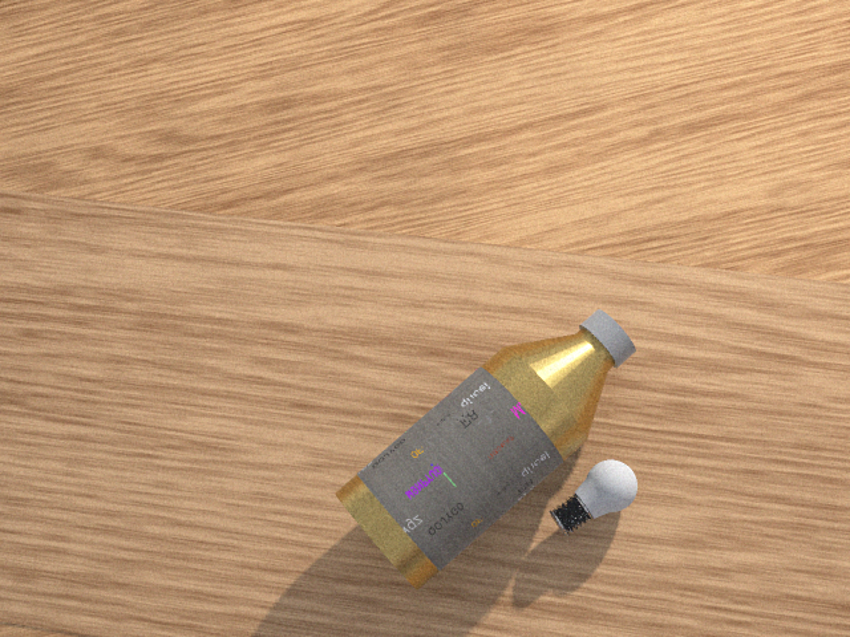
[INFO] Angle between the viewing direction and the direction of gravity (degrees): 16
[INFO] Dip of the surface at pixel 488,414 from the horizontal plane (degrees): 10
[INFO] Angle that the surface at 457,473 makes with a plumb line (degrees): 79
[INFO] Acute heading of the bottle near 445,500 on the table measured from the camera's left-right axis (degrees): 41
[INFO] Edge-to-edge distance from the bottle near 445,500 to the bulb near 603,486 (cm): 1.4
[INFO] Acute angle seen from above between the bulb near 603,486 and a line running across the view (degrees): 35
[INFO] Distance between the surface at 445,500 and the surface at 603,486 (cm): 8.8
